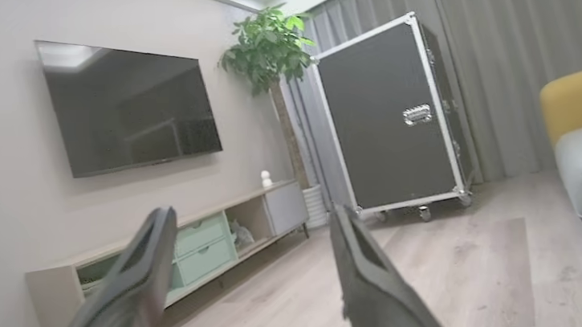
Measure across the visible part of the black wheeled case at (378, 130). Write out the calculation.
Actual span ≈ 119.2 cm
Opposite edges: (349, 39), (404, 208)
Span in pixels = √((404 − 349)² + (208 − 39)²) = 178 px
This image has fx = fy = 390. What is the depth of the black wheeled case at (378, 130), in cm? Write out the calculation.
Depth = focal length × actual span / span in pixels = 390 × 119.2 / 178 = 261.2 cm
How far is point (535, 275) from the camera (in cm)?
140.8
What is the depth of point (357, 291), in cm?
7.9
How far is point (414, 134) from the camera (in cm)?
252.3
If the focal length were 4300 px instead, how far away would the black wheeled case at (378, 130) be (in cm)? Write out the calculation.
Depth = focal length × actual span / span in pixels = 4300 × 119.2 / 178 = 2879.6 cm
